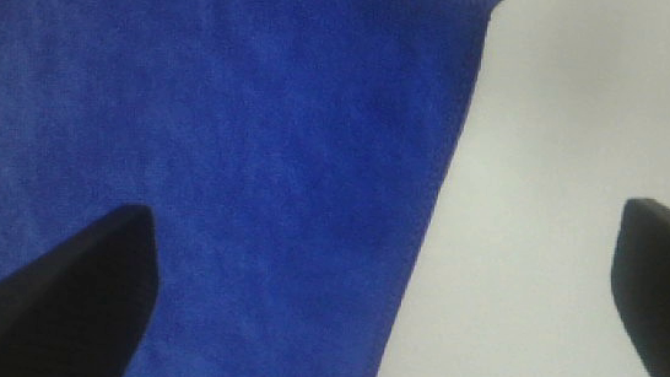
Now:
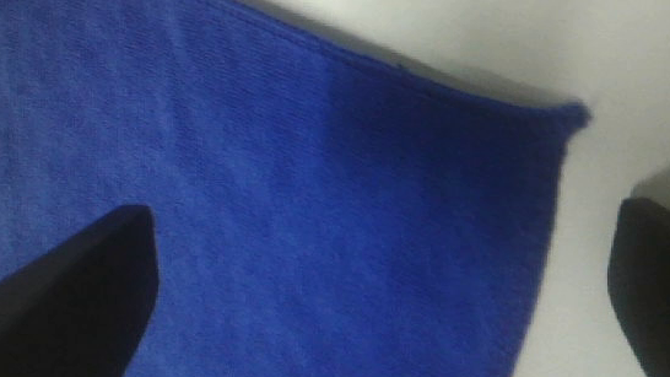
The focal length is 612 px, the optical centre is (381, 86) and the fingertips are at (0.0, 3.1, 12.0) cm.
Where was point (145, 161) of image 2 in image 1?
[182, 49]
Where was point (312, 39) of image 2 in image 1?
out of view
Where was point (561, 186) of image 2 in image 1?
[486, 40]
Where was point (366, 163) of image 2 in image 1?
[360, 36]
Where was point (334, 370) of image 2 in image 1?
[322, 191]
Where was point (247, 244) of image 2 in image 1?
[262, 106]
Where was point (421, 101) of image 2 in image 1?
out of view
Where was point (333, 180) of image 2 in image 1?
[335, 50]
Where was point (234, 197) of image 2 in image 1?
[256, 70]
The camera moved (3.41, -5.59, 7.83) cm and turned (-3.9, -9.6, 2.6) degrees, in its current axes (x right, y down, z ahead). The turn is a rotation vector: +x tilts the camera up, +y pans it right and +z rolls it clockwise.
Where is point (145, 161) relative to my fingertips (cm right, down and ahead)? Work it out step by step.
In image 1: (182, 49)
Lens distortion: small
Without the rotation = (182, 49) rotated by (3.9, 9.6, -2.6) degrees = (287, 16)
Shift in y = 16 − 161 = -145 px
Pixels from centre = 16 − 86 = -70 px
Depth = (focal length × move down − pixels from centre × move ahead) / shift = (612 × (-5.59) − (-70) × 7.83) / (-145) = (-3421.08 − (-548.1)) / (-145) = -2872.98 / (-145) = 19.8 cm
Right of the camera = (x − centre x) × depth / focal length = (145 − 381) × 19.8 / 612 = -7.6 cm
Down from the camera = (y − centre y) × depth / focal length = (161 − 86) × 19.8 / 612 = 2.4 cm
Offset = (right, down, depth) − fingertips = (-7.6, 2.4, 19.8) − (0.0, 3.1, 12.0) = (-7.6, -0.7, 7.8) cm
Is that point where the fingertips would close? no
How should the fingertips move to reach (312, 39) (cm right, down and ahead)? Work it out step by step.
In image 1: out of view, so can't triangulate
Estimated depth ≈ 15.2 cm
Right of the camera = (x − centre x) × depth / focal length = (312 − 381) × 15.2 / 612 = -1.7 cm
Down from the camera = (y − centre y) × depth / focal length = (39 − 86) × 15.2 / 612 = -1.2 cm
Offset = (right, down, depth) − fingertips = (-1.7, -1.2, 15.2) − (0.0, 3.1, 12.0) = (-1.7, -4.3, 3.2) cm
Is that point where the fingertips would close? no
